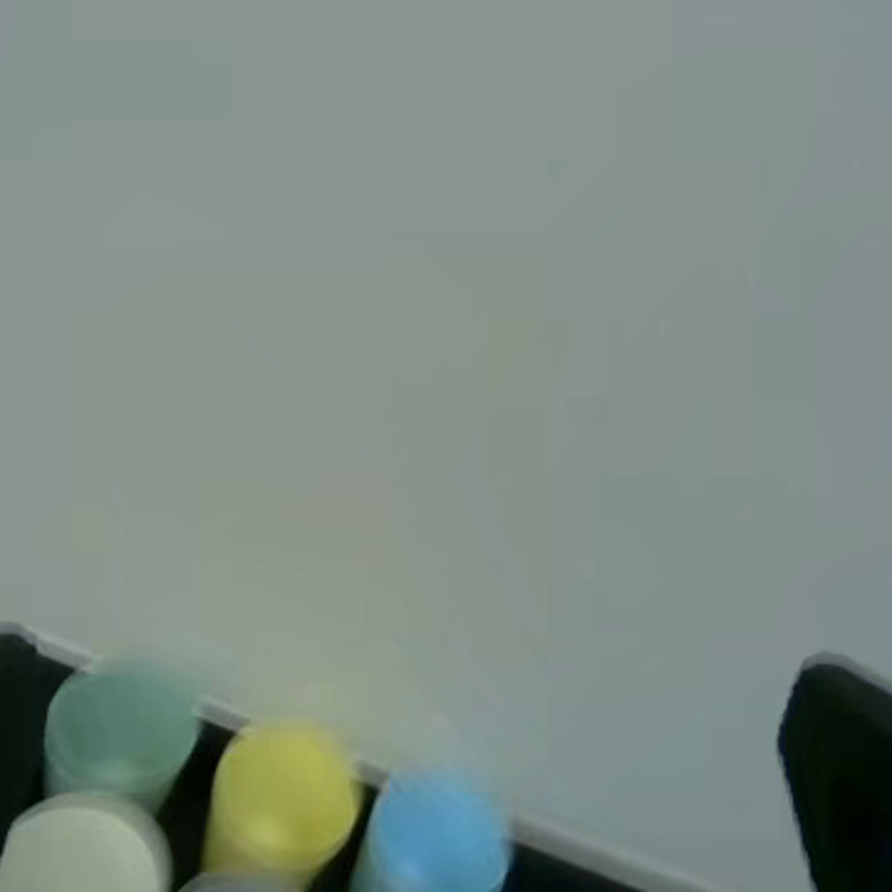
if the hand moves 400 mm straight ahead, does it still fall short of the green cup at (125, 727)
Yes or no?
No.
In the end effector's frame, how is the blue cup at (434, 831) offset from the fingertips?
20 mm to the right, 313 mm down and 231 mm forward.
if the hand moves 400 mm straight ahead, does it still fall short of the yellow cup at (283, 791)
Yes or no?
No.
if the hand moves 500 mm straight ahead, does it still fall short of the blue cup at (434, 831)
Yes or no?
No.
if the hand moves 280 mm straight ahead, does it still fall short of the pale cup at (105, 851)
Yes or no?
No.
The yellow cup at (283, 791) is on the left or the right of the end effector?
left
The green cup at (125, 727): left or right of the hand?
left
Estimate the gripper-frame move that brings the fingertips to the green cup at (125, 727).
152 mm to the left, 260 mm down and 245 mm forward.
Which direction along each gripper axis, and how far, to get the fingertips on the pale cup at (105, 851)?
135 mm to the left, 259 mm down and 168 mm forward.
